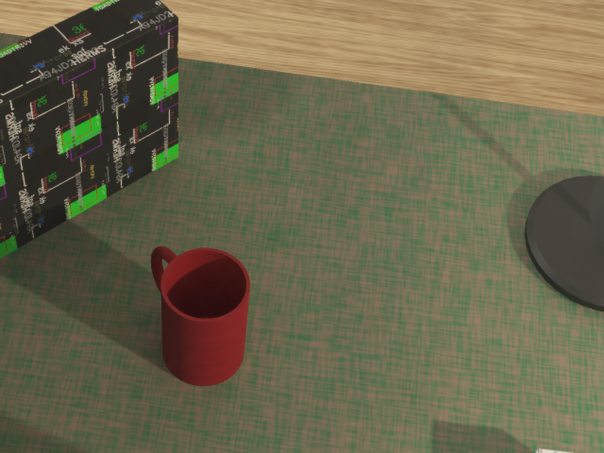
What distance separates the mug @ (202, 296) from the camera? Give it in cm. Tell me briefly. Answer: 99.2 centimeters, roughly.
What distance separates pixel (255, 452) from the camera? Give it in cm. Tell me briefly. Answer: 94.7 centimeters, roughly.
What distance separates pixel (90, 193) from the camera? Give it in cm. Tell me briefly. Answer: 106.5 centimeters, roughly.
